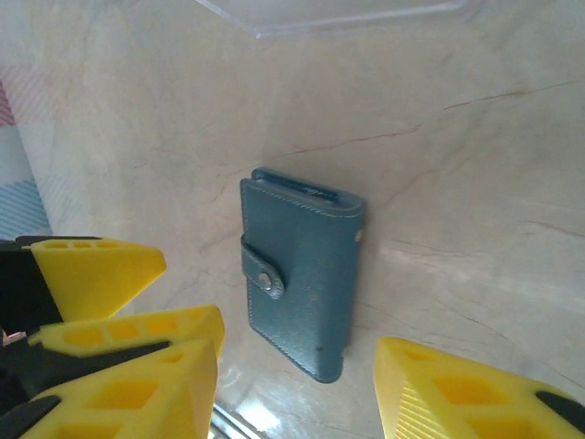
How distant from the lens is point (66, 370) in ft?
0.307

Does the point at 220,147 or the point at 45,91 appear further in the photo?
the point at 45,91

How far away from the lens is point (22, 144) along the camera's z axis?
0.567 meters

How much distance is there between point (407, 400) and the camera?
67 millimetres

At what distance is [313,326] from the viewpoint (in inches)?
7.35

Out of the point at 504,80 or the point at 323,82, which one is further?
the point at 323,82

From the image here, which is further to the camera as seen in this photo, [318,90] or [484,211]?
[318,90]

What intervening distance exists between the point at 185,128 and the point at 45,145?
12.88 inches

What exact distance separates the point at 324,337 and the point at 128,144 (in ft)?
0.770

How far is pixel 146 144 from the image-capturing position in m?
0.286

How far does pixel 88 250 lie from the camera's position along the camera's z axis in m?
0.182

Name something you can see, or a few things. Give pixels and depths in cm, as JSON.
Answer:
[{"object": "holder", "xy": [302, 274], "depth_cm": 18.2}]

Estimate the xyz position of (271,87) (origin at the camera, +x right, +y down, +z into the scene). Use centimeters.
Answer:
(-0.9, -6.9, 18.4)

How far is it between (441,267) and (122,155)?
0.929 ft

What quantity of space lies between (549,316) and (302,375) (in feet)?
0.531

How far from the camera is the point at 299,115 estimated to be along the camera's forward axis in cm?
17.8

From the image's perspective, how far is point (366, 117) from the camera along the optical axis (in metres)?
0.155

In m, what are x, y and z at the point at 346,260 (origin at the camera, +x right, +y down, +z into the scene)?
(0.027, 0.018, 0.167)
